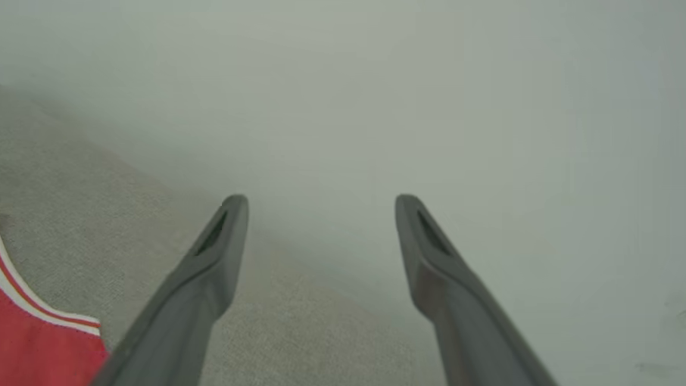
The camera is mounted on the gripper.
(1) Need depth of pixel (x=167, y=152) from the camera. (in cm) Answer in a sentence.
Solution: Seen from the camera, pixel (x=167, y=152) lies at a depth of 59.8 cm.
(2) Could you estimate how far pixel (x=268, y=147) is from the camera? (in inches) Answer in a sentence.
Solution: Measured from the camera, pixel (x=268, y=147) is 21.1 in away.
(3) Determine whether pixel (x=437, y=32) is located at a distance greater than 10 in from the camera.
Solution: yes
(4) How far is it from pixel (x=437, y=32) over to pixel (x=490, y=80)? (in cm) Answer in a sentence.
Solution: In the real scene, pixel (x=437, y=32) and pixel (x=490, y=80) are separated by 8.1 cm, point to point.
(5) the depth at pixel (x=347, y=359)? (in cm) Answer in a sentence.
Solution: From the lens, pixel (x=347, y=359) is about 32.1 cm away.
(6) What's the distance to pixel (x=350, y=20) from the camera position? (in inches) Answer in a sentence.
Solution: From the lens, pixel (x=350, y=20) is about 17.3 in away.
